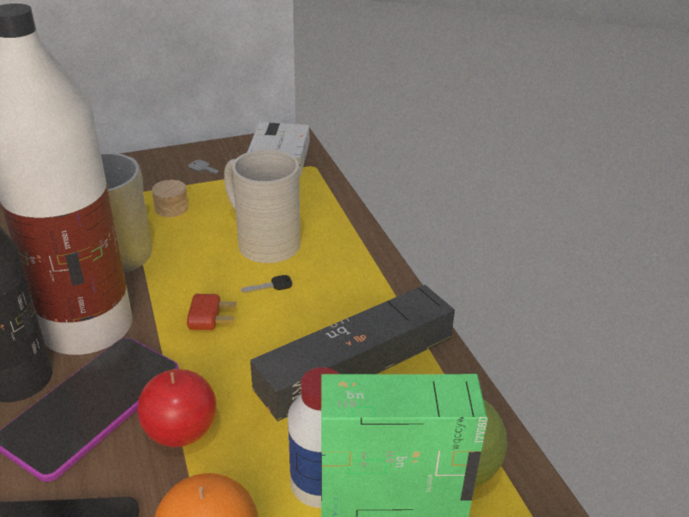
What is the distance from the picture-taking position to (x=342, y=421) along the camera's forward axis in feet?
1.442

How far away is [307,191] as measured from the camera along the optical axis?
0.957 metres

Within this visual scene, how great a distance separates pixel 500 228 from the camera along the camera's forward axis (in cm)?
227.1

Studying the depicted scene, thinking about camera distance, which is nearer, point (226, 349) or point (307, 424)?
point (307, 424)

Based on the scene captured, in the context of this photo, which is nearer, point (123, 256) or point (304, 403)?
point (304, 403)

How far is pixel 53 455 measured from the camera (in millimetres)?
612

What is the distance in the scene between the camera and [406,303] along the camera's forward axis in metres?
0.726

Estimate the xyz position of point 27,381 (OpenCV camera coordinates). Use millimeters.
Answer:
(-276, 107, 664)

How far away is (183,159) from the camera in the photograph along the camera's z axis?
101.8 centimetres

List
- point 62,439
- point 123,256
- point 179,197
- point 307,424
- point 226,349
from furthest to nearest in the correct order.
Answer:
1. point 179,197
2. point 123,256
3. point 226,349
4. point 62,439
5. point 307,424

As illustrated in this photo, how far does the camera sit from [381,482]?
1.556 feet

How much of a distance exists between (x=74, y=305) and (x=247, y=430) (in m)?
0.194

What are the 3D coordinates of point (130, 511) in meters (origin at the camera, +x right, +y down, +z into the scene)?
(-0.161, 0.190, 0.573)

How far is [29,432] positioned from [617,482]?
1.263 m

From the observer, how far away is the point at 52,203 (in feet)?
2.035

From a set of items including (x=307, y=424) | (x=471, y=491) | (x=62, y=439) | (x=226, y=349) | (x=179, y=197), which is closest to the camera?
(x=471, y=491)

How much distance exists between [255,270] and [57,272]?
225mm

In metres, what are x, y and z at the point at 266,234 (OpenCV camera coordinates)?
(-0.083, -0.025, 0.814)

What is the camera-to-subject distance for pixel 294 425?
1.801ft

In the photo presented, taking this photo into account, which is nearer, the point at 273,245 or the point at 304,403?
the point at 304,403

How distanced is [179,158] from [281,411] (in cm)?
48.6

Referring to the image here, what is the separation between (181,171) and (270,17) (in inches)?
10.84

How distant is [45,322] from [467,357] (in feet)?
1.295
